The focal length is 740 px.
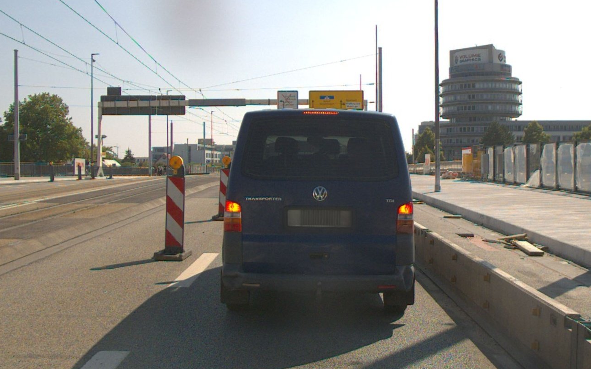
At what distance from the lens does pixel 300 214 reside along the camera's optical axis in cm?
670

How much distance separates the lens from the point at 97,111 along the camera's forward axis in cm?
7977

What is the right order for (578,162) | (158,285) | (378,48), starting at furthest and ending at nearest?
(378,48) → (578,162) → (158,285)

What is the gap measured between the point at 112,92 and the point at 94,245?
231 feet

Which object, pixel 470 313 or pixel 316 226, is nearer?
pixel 316 226

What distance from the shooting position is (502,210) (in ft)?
63.2

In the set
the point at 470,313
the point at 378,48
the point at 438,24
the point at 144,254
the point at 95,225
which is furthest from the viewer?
the point at 378,48

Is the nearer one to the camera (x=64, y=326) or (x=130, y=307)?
(x=64, y=326)

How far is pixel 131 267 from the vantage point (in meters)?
10.2

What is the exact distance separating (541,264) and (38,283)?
23.3ft

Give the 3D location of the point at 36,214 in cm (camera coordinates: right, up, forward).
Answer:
(-596, -65, 1727)

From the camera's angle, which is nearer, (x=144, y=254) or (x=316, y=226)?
(x=316, y=226)

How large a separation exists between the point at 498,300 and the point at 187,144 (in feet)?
19.6

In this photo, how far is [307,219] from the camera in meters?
6.73

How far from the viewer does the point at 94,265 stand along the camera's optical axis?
34.3 feet

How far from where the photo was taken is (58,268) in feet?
33.5

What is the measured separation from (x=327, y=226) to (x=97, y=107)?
76.4 m

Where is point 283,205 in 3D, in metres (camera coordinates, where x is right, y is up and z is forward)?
(-0.11, -0.18, 6.62)

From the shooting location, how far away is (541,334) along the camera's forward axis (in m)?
5.46

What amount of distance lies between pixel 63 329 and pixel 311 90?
72645 mm

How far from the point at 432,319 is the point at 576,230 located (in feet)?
26.7

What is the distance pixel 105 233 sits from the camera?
14.5 metres

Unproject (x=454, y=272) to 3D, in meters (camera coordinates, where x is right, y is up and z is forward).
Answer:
(1.89, -1.00, 8.73)
